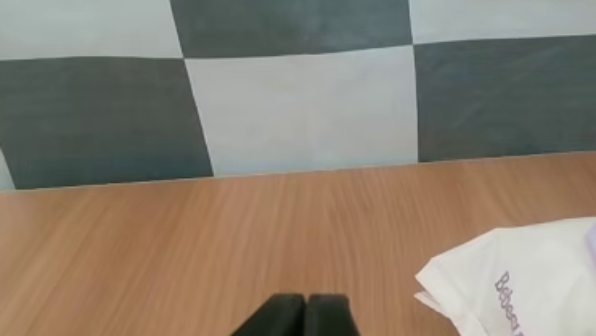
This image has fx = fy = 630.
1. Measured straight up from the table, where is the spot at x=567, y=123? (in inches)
It's 0.9 inches up.
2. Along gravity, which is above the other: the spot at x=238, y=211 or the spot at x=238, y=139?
The spot at x=238, y=139 is higher.
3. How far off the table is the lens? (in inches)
It's 9.1 inches up.
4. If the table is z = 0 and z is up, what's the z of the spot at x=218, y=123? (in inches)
Its height is 1.6 inches.
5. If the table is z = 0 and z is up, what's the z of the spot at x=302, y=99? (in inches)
It's 2.2 inches up.
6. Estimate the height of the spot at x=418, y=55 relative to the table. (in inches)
Its height is 3.2 inches.
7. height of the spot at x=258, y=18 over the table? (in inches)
It's 4.5 inches up.
